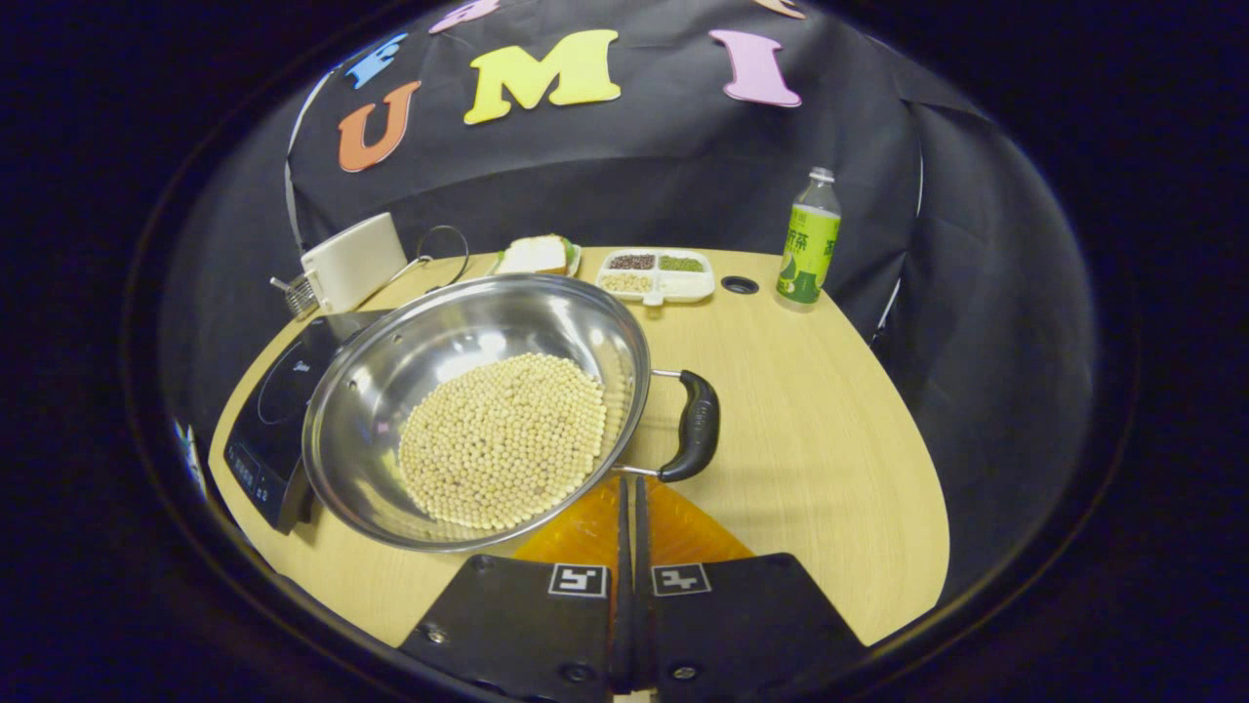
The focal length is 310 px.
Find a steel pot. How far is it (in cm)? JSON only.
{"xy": [492, 318], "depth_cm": 27.5}
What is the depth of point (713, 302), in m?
0.377
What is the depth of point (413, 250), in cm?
63.1
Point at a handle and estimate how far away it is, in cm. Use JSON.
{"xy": [687, 465], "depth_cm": 14.0}
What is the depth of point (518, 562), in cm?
6.6
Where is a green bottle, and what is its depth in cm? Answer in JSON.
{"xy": [817, 208], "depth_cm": 25.9}
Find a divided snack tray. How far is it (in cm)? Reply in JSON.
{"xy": [674, 286], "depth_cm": 38.9}
